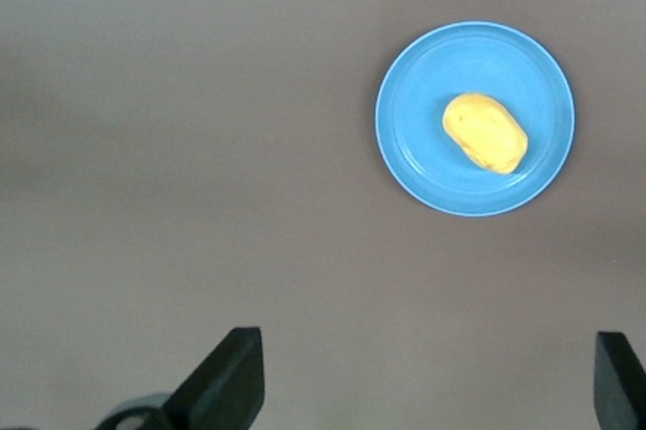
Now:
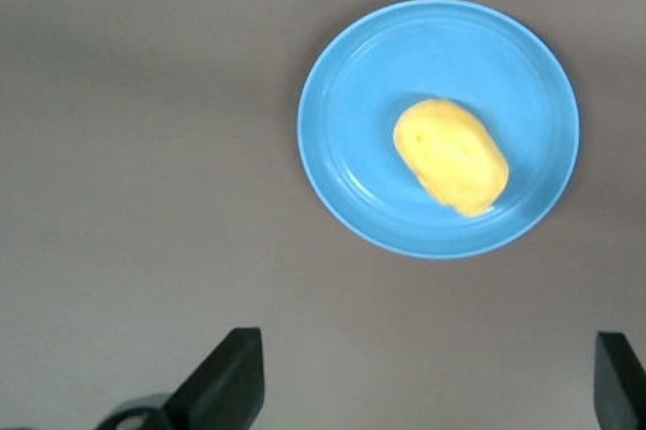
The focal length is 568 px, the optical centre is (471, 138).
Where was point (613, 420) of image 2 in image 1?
on the gripper
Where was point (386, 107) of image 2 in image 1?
[435, 104]
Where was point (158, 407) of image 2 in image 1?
on the gripper
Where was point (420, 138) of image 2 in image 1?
[461, 118]
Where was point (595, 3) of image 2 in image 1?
[574, 17]
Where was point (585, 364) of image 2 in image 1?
[604, 305]
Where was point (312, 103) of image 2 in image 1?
[384, 102]
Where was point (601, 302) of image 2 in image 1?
[609, 248]
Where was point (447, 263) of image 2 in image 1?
[488, 224]
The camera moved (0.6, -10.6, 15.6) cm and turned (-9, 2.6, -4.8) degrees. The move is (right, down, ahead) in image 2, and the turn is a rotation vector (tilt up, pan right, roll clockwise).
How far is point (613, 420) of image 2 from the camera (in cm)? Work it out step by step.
In image 1: it moves with the camera, so can't triangulate
Depth ≈ 12.8 cm
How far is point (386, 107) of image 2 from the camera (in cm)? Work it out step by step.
In image 1: (435, 104)
Lens distortion: small
Without the rotation = (435, 104) rotated by (9, -2.6, 4.8) degrees = (415, 9)
Disparity in y = 9 - 107 = -98 px
Pixels from centre = 9 - 138 = -129 px
Depth = (focal length · move down - pixels from centre · move ahead) / disparity = (568 · (-10.6) - (-129) · 15.6) / (-98) = (-6020.8 - (-2012.4)) / (-98) = -4008.4 / (-98) = 40.9 cm
